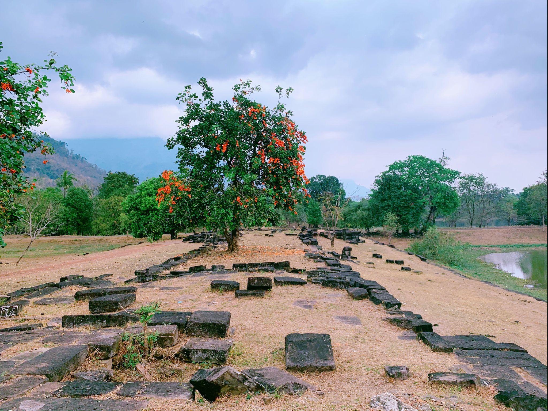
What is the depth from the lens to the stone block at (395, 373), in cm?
358.8
